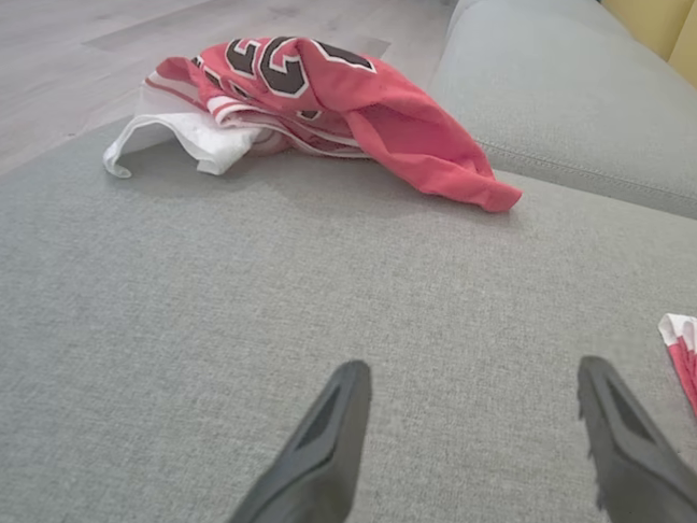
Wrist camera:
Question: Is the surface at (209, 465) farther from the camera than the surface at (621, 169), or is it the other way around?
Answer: surface at (621, 169)

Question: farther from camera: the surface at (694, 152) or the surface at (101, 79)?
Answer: surface at (101, 79)

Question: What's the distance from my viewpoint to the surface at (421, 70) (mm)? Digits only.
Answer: 2067

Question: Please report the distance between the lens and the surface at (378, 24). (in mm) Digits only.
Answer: 2595

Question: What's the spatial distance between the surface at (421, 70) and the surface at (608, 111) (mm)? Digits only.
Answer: 1488

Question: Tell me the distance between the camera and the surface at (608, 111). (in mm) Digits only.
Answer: 672

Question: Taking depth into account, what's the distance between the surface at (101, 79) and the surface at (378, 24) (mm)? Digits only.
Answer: 1469

